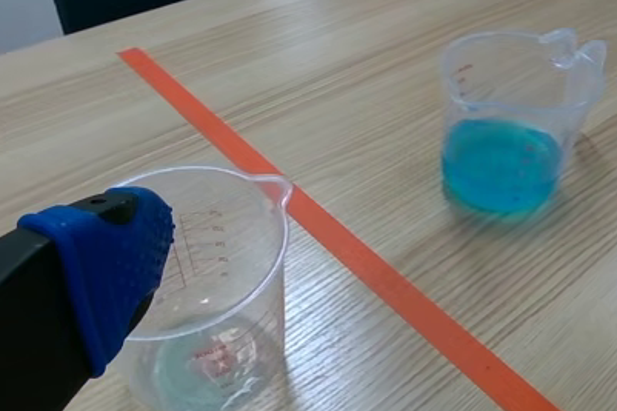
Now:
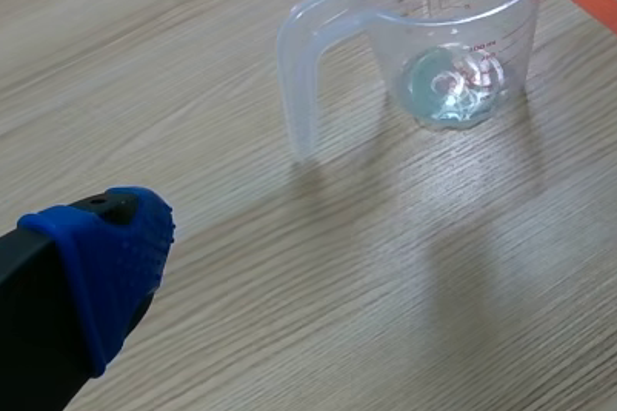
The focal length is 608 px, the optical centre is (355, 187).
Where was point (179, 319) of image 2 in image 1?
out of view
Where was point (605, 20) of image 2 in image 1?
[370, 282]
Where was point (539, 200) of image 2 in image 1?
out of view
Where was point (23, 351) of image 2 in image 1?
on the gripper
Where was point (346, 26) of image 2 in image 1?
hidden
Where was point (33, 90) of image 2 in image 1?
out of view
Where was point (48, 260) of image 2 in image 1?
on the gripper
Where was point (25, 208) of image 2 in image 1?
out of view
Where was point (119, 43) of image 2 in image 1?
out of view
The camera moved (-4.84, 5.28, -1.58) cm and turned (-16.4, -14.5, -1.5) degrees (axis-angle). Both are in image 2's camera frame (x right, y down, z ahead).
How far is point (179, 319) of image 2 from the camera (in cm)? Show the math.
Same point in image 1: out of view, so can't triangulate
Estimated depth: about 28.4 cm
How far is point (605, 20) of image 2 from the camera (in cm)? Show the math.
Same point in image 1: (370, 282)
Lens distortion: small
Corrected for the turn = (370, 282) rotated by (16.4, 14.5, 1.5) degrees = (529, 109)
Disparity in y = 109 - 20 = 89 px
Pixels from centre = 109 - 187 = -78 px
Depth = (focal length * move down - pixels from centre * move ahead) / disparity = (608 * 5.28 - (-78) * (-1.58)) / 89 = (3210.24 - 123.24) / 89 = 3087 / 89 = 34.7 cm
